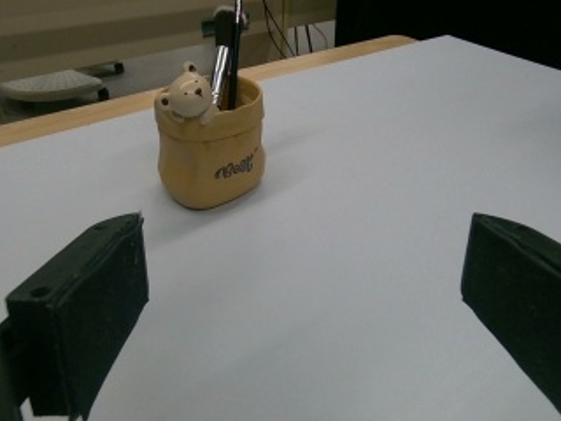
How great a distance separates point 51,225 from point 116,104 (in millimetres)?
248

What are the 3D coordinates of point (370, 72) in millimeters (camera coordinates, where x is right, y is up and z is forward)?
(123, 188, 524)

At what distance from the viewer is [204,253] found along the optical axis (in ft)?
0.849

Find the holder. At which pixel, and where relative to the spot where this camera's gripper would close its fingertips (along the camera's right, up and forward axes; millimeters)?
[211,153], offset (-53, 47, 149)

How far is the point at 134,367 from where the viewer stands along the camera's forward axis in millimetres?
195

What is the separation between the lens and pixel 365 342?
0.212 meters

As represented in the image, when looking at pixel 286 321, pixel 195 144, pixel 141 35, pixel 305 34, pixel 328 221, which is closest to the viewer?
pixel 286 321

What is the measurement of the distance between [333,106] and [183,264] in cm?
27.7

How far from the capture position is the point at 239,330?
215 millimetres

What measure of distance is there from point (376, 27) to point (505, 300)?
1610mm

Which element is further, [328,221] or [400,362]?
[328,221]

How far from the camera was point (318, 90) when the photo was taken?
472mm

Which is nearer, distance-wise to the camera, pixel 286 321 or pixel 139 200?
pixel 286 321

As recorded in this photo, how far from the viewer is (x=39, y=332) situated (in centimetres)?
6.0

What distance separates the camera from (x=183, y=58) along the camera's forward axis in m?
2.240

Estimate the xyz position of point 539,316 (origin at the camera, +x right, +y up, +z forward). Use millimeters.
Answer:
(50, -20, 75)

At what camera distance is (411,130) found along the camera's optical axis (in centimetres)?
40.1

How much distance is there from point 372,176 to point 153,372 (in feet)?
0.765
